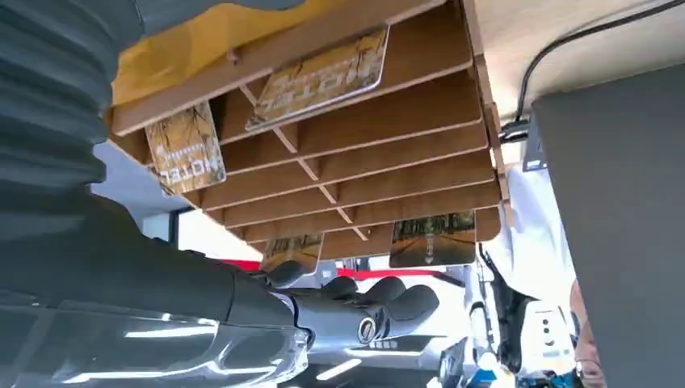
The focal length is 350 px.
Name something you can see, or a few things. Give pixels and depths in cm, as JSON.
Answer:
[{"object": "cards", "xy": [318, 78], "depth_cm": 12.9}]

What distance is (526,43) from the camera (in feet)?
0.85

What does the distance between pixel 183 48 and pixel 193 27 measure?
0.038ft

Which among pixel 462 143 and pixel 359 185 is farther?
pixel 359 185

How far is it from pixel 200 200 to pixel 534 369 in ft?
6.62

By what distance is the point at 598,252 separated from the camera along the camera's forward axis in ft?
0.83

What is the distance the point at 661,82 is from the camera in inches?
11.52

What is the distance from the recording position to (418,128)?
0.17m

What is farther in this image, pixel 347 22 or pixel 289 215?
pixel 289 215

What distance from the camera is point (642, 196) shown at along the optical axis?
25.7 cm

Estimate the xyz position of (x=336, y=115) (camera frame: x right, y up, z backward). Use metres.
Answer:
(-0.004, 0.045, -0.195)

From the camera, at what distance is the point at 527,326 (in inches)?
69.80

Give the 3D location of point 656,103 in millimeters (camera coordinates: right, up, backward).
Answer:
(259, 77, -286)

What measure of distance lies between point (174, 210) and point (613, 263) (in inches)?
157.84

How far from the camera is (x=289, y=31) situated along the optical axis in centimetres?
15.0

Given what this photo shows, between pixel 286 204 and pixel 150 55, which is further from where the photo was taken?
pixel 286 204

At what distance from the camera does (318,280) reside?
147.5cm

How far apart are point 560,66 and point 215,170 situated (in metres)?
0.29
